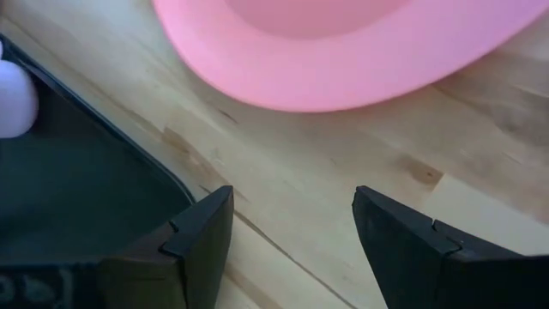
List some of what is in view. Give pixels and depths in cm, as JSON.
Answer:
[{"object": "pink plate", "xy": [344, 51], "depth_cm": 14.3}]

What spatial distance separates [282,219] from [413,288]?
0.339ft

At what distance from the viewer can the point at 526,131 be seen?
0.114m

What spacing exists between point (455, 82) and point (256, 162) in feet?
0.371

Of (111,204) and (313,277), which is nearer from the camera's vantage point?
(313,277)

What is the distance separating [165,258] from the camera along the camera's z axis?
56 millimetres

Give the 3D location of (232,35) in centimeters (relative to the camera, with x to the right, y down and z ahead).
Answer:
(-2.6, -7.4, 17.5)

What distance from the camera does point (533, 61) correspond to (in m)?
0.111

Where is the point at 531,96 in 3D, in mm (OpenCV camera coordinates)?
(105, -23, 112)

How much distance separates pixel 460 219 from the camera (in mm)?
126

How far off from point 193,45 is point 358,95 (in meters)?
0.111

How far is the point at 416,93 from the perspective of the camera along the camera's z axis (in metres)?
0.132

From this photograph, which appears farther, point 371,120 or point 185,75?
point 185,75

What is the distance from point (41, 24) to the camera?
0.991 feet

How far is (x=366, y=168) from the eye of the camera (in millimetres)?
145

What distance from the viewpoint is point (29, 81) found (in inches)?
12.24

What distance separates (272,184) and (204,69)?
0.082m
